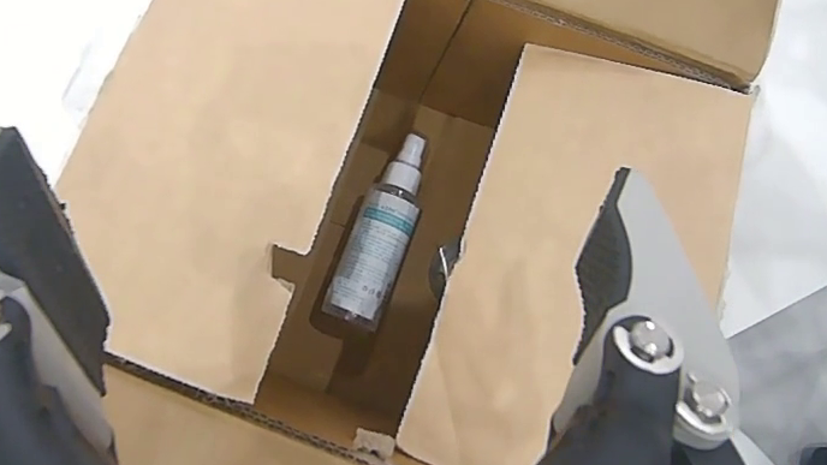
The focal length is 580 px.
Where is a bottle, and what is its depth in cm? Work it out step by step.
Position in the image: (363, 280)
Opposite edges: (346, 323), (420, 136)
Size in pixels = √((420 − 346)² + (323 − 136)²) = 201 px
Real size ≈ 13.9 cm
Depth = focal length × real size ÷ size in pixels = 580 × 13.9 ÷ 201 = 40.1 cm
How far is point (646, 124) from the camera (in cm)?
29.4
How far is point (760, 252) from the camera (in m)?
0.433
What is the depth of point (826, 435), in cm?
98.5
